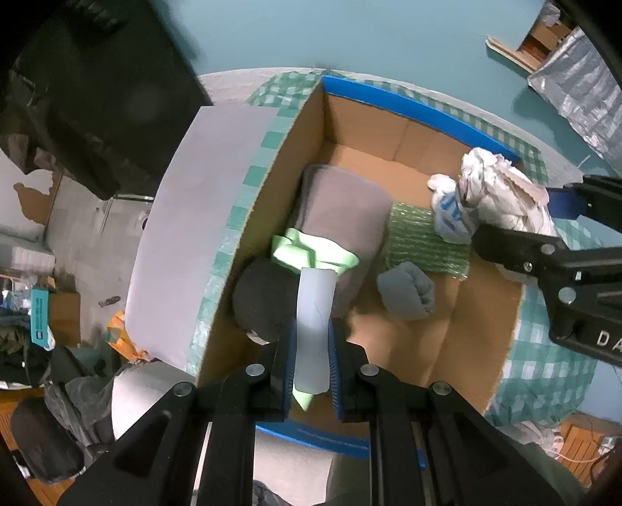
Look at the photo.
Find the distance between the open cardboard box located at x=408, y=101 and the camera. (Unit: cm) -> 17.2cm.
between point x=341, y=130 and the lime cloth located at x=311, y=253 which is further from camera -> Point x=341, y=130.
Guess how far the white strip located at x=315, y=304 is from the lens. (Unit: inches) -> 4.8in.
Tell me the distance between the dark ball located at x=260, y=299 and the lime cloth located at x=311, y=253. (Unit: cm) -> 7.0cm.
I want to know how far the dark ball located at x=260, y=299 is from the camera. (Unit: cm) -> 15.9cm.
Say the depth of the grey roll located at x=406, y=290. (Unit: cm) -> 21.2cm.
